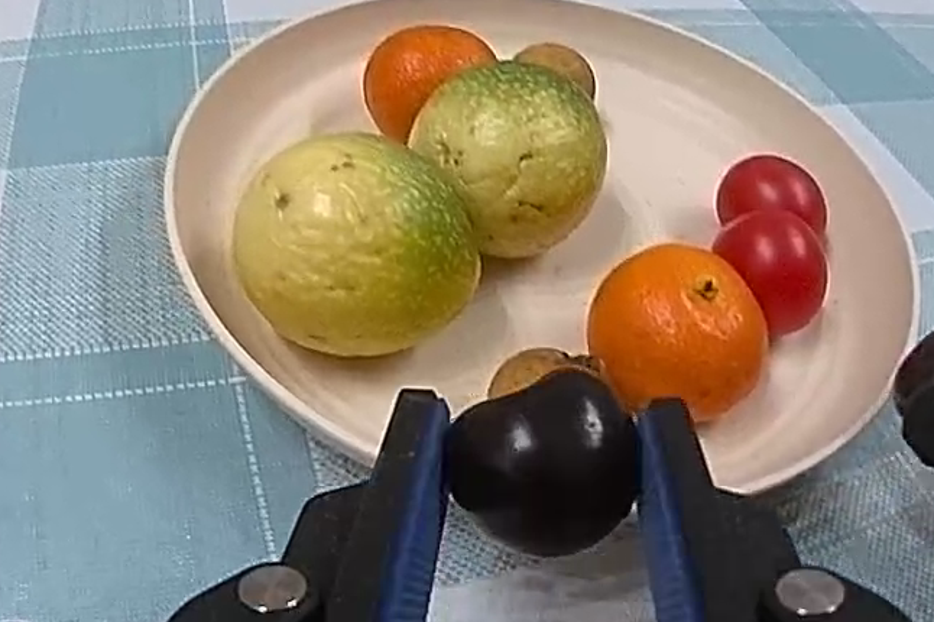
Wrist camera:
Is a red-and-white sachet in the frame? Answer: no
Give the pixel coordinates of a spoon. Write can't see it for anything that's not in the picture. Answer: can't see it
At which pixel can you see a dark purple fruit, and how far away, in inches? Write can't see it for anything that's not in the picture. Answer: <541, 459>, 4.3 inches
